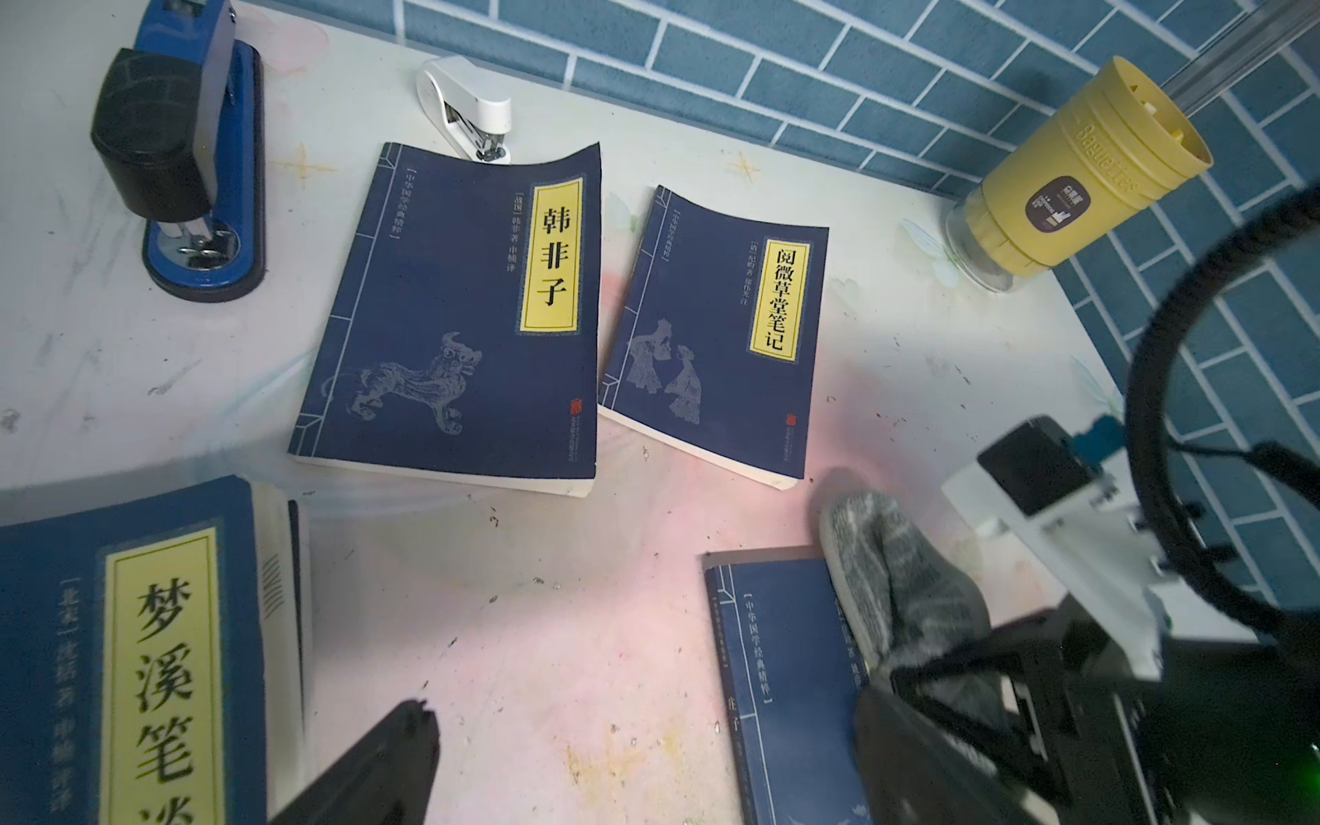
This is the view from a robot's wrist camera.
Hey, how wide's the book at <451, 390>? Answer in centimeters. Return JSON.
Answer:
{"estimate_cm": 12.7}
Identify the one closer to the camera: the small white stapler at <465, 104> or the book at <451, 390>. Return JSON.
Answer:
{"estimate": "book"}
